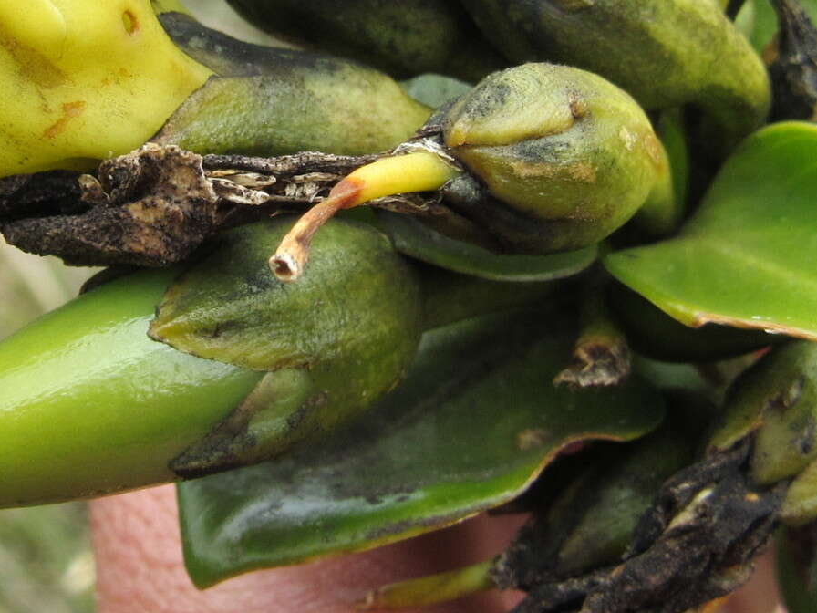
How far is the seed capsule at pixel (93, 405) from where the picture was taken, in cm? 12.5
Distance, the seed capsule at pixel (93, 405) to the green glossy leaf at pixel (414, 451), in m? 0.033
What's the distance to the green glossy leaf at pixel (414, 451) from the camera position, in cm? 14.7
